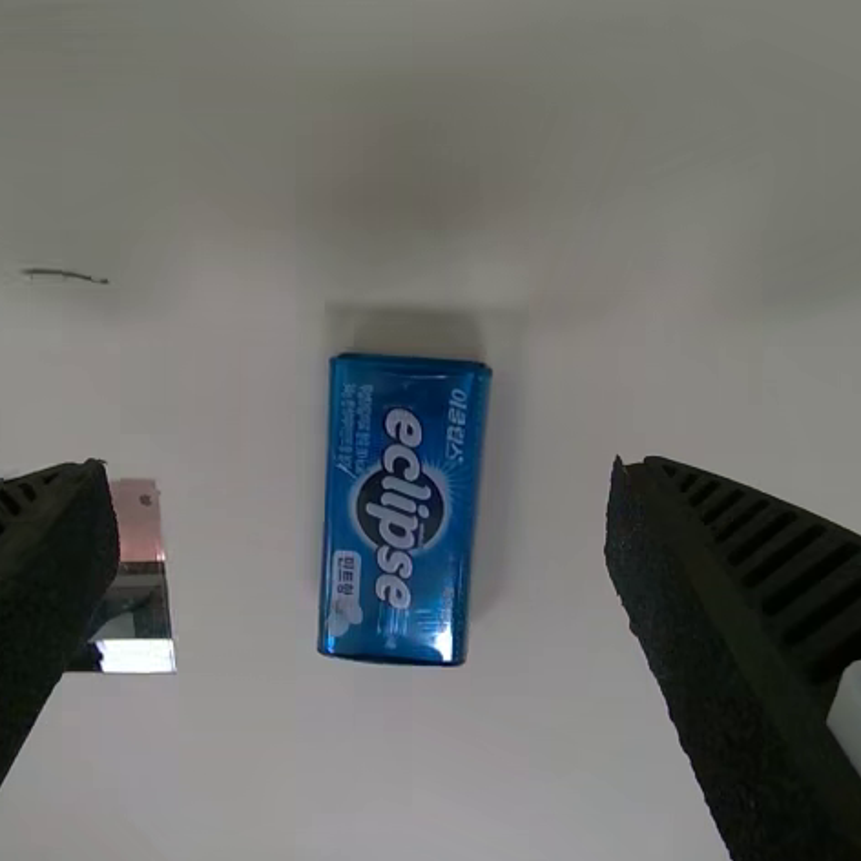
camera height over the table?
19.3 cm

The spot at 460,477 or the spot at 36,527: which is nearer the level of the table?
The spot at 460,477

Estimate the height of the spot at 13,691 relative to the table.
11.9 cm

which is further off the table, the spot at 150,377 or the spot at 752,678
The spot at 752,678

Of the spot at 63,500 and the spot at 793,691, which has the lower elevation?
The spot at 63,500

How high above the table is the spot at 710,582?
11.3 cm

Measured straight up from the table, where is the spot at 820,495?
0.0 cm

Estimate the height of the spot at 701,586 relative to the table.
11.4 cm

